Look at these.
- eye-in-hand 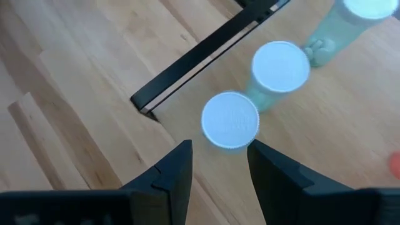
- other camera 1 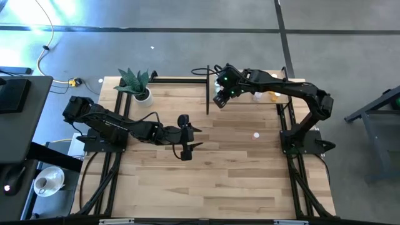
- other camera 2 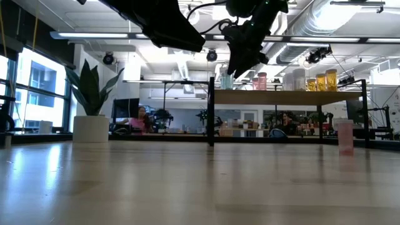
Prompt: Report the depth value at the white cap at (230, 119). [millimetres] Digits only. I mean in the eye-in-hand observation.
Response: 90

